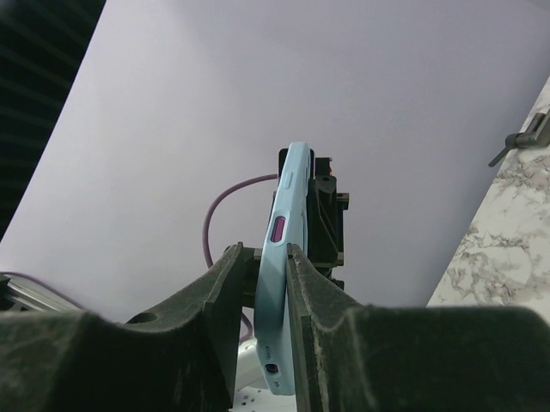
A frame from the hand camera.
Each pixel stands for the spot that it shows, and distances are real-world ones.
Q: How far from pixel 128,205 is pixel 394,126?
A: about 60.9 centimetres
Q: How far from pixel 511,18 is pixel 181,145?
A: about 74.3 centimetres
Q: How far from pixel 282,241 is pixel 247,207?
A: about 58.5 centimetres
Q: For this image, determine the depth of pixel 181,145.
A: about 74.0 centimetres
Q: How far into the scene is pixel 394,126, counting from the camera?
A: about 71.3 centimetres
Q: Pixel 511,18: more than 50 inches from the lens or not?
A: no
